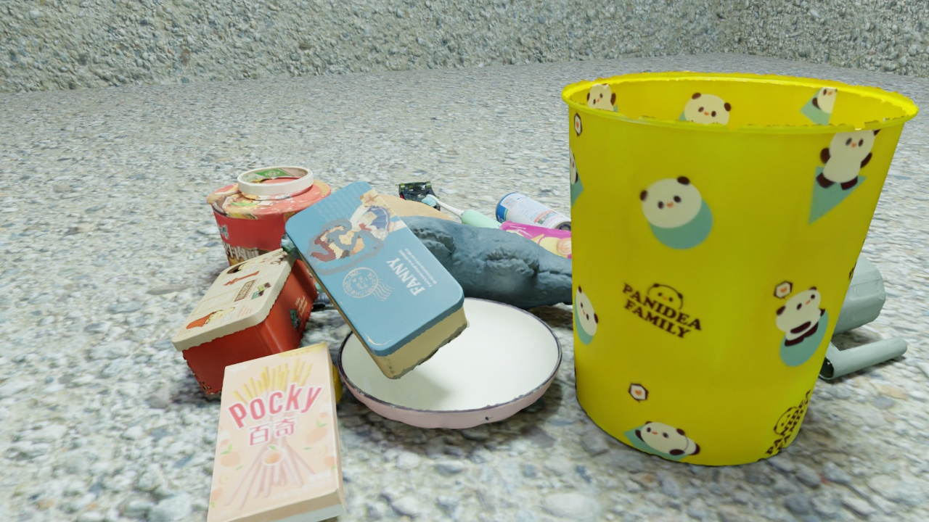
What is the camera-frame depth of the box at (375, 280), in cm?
55.1
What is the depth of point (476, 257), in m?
0.642
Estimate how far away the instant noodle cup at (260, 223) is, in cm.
78.6
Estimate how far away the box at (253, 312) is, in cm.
62.8
